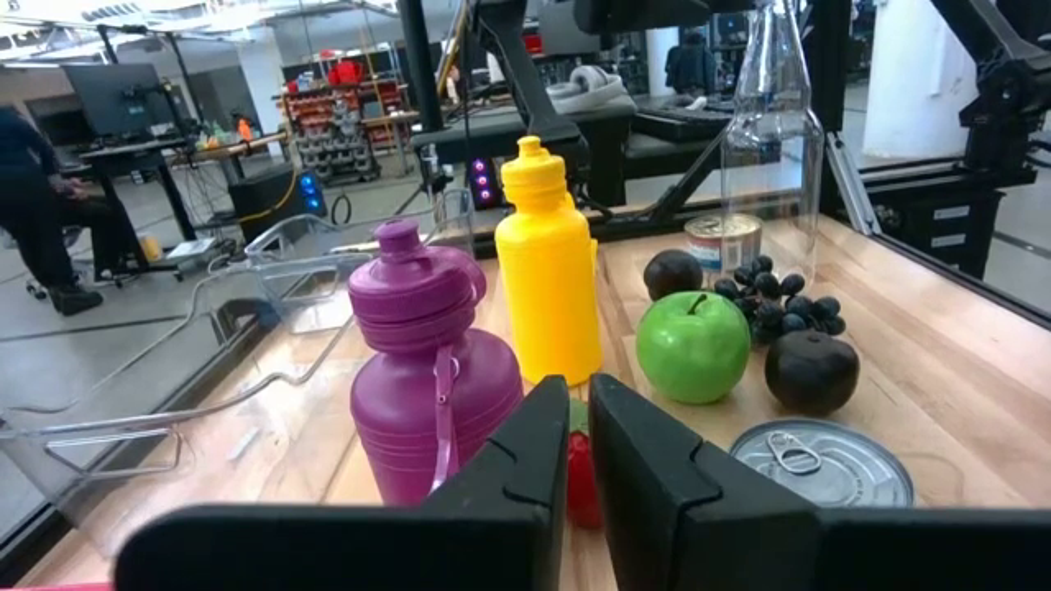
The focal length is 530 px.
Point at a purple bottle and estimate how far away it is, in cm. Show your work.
Location: (436, 391)
Edges: (354, 380), (485, 332)
Size in the image = sqrt((485 - 354)^2 + (380 - 332)^2) = 140 px
Physical size ≈ 5.6 cm
Depth = focal length * physical size / size in the image = 530 * 5.6 / 140 = 21.2 cm
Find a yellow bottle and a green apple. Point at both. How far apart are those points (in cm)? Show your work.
Yellow bottle: at (546, 247), depth ≈ 38.3 cm
Green apple: at (695, 339), depth ≈ 35.9 cm
Offset across the image ≈ 11.9 cm
Depth offset = 38.3 - 35.9 = 2.4 cm
Distance = sqrt(offset across the image^2 + depth offset^2) = sqrt(11.9^2 + 2.4^2) = 12.1 cm
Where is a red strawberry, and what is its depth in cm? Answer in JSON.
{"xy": [582, 494], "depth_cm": 28.7}
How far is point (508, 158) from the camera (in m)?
1.135
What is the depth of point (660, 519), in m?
0.066
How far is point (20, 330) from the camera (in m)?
3.534
